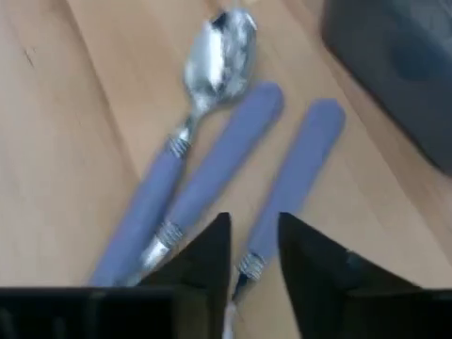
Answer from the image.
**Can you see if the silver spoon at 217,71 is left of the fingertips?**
yes

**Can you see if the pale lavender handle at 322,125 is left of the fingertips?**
no

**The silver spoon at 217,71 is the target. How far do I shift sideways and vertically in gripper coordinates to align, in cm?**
1.6 centimeters left and 4.9 centimeters up

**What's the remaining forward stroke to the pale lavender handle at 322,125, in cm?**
about 5.2 centimeters

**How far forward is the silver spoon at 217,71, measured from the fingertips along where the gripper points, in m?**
about 0.060 meters

